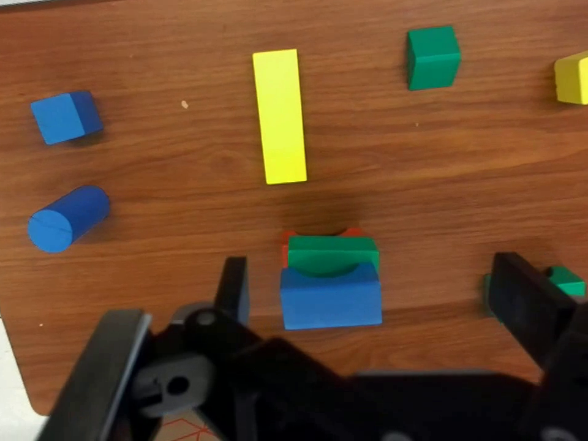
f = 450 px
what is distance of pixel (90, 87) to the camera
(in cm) ~32.3 cm
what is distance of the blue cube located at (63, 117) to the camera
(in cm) ~30.0 cm
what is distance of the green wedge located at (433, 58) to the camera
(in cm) ~29.1 cm
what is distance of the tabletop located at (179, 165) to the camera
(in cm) ~34.1 cm
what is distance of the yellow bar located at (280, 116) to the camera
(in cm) ~30.6 cm
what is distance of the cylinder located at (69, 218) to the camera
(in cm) ~29.7 cm
